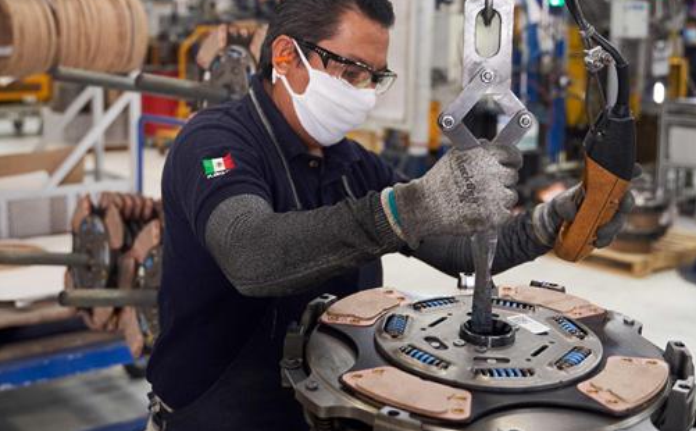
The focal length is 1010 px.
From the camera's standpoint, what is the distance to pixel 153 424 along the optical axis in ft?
7.31

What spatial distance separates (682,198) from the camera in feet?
30.3

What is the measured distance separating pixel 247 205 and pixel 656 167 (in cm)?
810

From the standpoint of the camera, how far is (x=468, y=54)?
59.1 inches

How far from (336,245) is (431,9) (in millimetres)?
6223

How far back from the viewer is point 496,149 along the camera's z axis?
1.52m

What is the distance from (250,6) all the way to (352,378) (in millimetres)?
15545

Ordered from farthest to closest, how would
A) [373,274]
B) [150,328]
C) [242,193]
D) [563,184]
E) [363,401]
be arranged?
1. [563,184]
2. [150,328]
3. [373,274]
4. [242,193]
5. [363,401]

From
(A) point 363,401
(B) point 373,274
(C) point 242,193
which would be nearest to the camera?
(A) point 363,401

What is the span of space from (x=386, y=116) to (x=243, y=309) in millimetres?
6119

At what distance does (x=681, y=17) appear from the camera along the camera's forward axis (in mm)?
8788

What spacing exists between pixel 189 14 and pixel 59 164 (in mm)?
11034

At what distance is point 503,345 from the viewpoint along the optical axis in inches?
61.8

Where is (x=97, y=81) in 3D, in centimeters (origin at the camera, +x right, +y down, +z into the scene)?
(-99, -53, 405)

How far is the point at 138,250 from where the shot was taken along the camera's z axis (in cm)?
328

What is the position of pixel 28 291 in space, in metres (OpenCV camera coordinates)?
(-1.30, 0.31, 4.18)

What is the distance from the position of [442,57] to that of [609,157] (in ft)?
22.4

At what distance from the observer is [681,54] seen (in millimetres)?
9457

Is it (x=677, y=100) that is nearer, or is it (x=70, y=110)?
(x=70, y=110)

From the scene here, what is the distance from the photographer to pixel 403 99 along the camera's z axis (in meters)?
7.77

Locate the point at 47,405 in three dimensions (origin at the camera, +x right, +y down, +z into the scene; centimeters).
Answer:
(-137, 87, 472)

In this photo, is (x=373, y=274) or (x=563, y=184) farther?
(x=563, y=184)

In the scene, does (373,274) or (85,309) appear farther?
(85,309)
